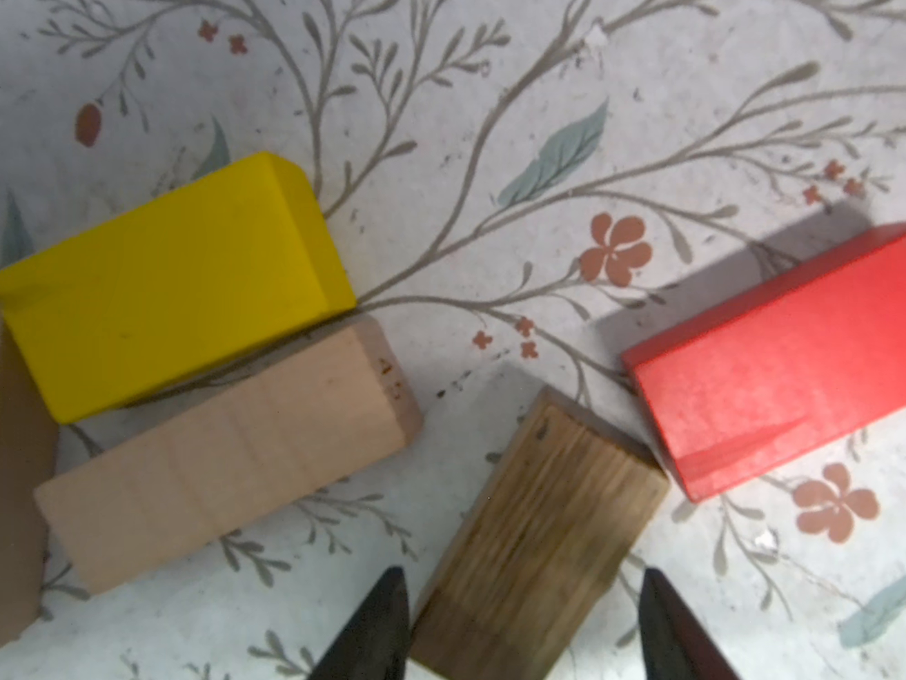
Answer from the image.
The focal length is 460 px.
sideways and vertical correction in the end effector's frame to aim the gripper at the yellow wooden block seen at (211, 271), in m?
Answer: 0.058 m to the left and 0.058 m up
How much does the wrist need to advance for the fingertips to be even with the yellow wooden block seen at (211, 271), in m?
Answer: 0.020 m
